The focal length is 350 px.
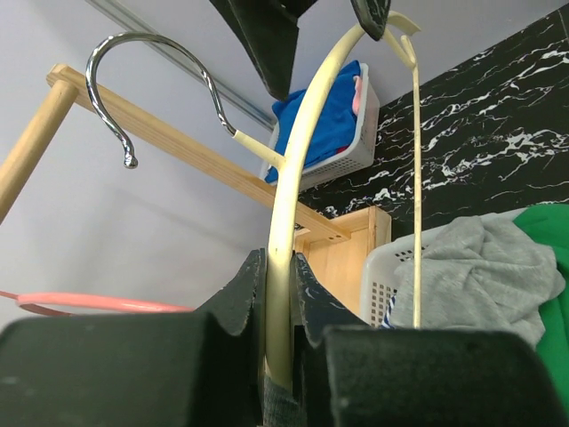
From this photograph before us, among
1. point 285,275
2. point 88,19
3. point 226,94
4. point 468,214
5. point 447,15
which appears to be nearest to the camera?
point 285,275

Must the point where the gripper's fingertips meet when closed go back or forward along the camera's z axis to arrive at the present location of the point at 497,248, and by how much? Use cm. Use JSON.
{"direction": "forward", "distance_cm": 18.2}

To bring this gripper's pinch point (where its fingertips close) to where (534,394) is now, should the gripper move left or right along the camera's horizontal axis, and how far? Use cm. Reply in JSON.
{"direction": "right", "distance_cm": 2.4}

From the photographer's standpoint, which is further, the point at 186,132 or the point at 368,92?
the point at 186,132

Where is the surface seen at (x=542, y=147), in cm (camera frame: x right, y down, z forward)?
(38.6, -10.5, 51.5)

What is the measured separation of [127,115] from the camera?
48.3 centimetres

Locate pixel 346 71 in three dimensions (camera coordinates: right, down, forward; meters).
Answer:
(0.143, -0.342, 0.813)

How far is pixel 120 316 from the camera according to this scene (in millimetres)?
34

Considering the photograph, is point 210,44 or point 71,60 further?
point 210,44

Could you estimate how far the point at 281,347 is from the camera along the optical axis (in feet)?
0.377

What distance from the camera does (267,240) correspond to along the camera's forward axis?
0.952 meters

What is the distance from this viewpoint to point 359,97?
75.5cm

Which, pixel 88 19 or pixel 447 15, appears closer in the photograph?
pixel 447 15

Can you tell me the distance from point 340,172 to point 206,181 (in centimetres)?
33.0

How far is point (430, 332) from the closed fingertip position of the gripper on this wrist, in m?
0.117

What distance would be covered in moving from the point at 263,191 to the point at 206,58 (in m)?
0.488

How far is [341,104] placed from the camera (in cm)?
78.2

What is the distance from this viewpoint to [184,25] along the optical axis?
0.818 m

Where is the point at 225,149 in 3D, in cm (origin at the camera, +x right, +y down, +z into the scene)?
(-16.2, -18.2, 93.2)

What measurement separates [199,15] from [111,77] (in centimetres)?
24.6

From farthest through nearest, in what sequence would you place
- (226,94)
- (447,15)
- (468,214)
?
(226,94) > (447,15) > (468,214)

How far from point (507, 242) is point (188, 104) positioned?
78.5cm

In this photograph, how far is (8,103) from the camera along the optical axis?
627 millimetres

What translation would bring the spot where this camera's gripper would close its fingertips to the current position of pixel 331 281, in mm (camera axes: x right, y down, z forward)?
(96, 116, 574)

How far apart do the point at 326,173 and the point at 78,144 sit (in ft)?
1.738

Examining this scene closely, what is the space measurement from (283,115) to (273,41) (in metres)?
0.766

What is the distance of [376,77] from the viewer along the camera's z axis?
829 mm
